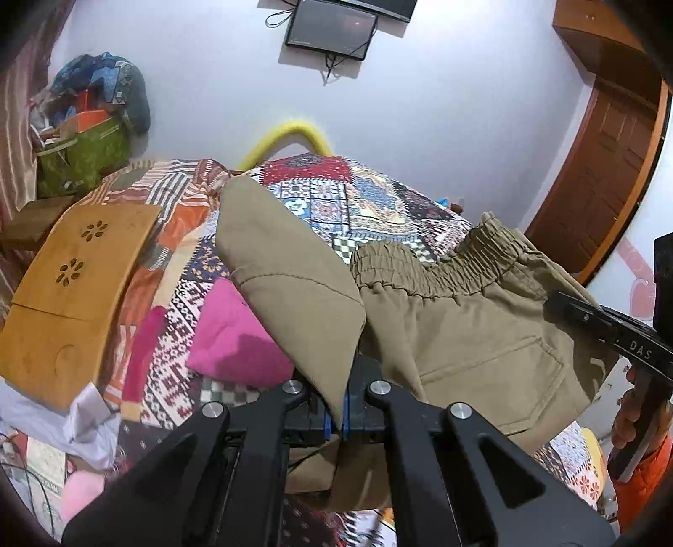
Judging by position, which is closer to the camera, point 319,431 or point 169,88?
point 319,431

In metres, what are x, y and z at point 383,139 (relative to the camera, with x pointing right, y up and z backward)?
(0.268, 0.765, -1.352)

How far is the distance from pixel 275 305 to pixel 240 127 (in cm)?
141.0

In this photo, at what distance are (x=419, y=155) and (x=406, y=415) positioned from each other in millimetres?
1657

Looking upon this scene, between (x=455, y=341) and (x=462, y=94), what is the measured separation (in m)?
1.648

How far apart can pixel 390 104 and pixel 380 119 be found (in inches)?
4.35

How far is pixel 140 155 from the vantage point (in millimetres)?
1077

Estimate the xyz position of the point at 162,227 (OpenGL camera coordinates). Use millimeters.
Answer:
(-473, 118, -577)

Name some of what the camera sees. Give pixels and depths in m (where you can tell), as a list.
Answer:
- khaki pants (458, 319): 0.158 m
- wooden tray (71, 294)

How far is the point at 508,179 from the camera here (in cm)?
163.6

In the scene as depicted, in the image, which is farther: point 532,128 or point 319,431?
point 532,128

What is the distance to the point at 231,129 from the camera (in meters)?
1.151

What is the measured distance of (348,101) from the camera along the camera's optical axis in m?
1.158

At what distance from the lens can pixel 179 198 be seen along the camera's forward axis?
64.9cm

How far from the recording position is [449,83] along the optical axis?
43.57 inches

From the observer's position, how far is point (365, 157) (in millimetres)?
1423

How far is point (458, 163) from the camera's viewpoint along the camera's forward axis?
151.2 cm

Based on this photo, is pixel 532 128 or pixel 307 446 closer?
pixel 307 446
